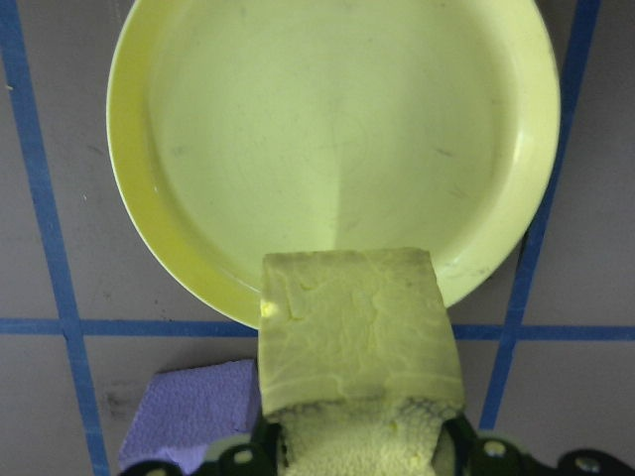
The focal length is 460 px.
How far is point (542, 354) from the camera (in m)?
0.262
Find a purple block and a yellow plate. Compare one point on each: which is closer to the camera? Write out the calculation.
Purple block: pixel (194, 407), depth ≈ 22.8 cm
Yellow plate: pixel (279, 126), depth ≈ 20.1 cm
Compare the depths: 20.1 < 22.8
Answer: yellow plate
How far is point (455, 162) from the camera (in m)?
0.210
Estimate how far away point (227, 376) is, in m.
0.243
